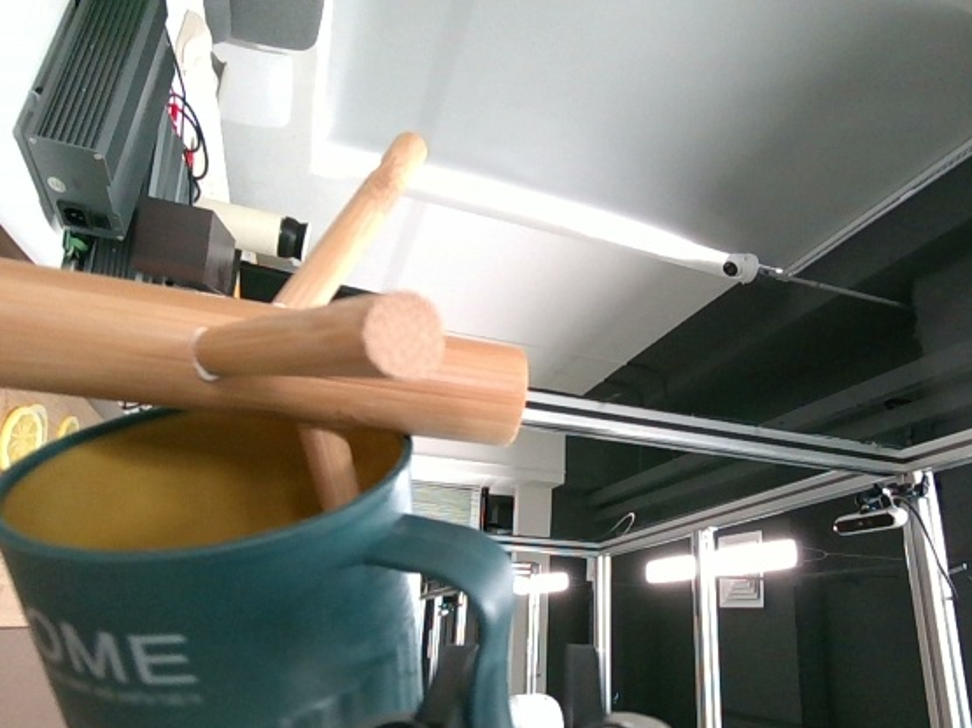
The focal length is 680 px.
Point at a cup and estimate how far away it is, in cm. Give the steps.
Position in the image: (212, 613)
Edge pixels: (25, 611), (508, 623)
Size in the image = sqrt((508 - 25)^2 + (623 - 611)^2) = 483 px
Physical size ≈ 8.4 cm
Distance from the camera = focal length * physical size / size in the image = 680 * 8.4 / 483 = 11.8 cm
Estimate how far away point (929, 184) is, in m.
3.25
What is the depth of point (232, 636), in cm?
11.7
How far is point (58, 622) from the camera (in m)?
0.12
